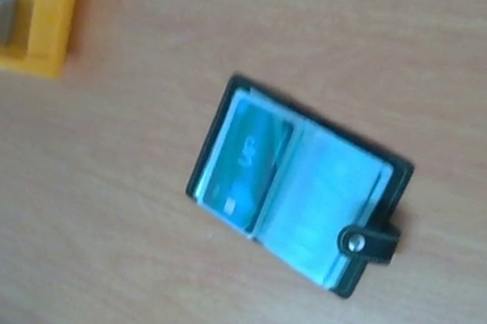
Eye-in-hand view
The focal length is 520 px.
### If both were equally far from the lens, would the card holder at pixel (303, 185) block more of the view behind it than the thin pale blue credit card at pixel (253, 146)? Answer in JSON.
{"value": "yes"}

### Should the robot plan a wider path for the thin pale blue credit card at pixel (253, 146) than for the card holder at pixel (303, 185)? Answer in JSON.
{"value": "no"}

